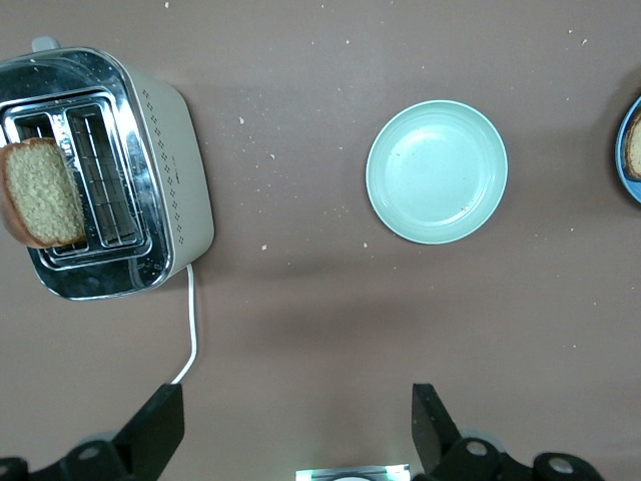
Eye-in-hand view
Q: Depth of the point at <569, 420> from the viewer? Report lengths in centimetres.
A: 64.4 centimetres
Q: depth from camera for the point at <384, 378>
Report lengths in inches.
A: 24.7 inches
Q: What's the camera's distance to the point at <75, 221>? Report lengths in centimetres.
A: 39.7 centimetres
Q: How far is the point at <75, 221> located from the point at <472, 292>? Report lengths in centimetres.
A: 53.4 centimetres
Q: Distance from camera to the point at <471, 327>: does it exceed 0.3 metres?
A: yes
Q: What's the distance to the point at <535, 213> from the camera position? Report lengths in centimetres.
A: 57.4 centimetres
